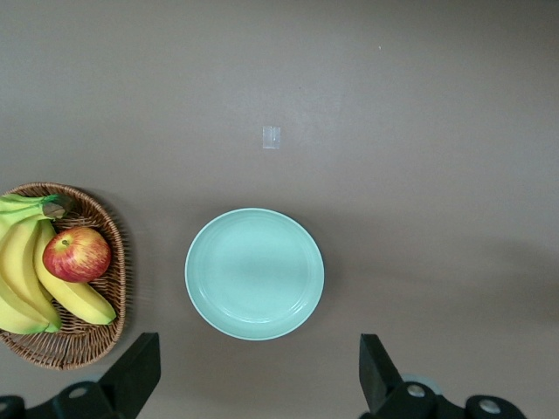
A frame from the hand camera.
Looking through the camera, the red-yellow apple seen at (77,255) is about 43.2 centimeters away.
With respect to the fingers, the red-yellow apple seen at (77,255) is located on the left.
